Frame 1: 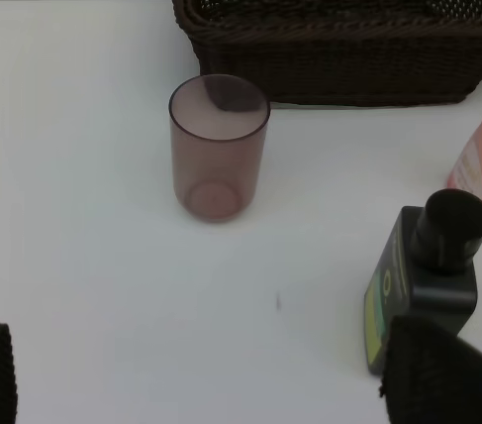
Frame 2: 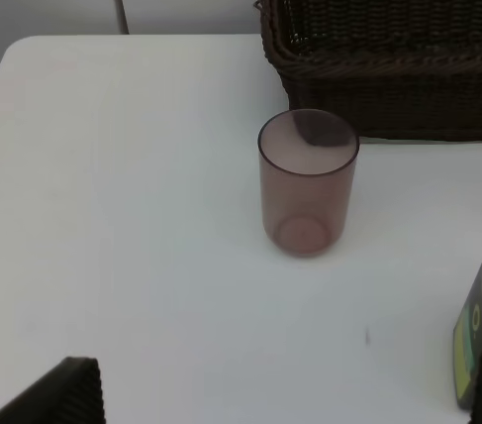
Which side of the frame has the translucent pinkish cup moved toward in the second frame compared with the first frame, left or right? Right
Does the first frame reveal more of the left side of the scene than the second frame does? No
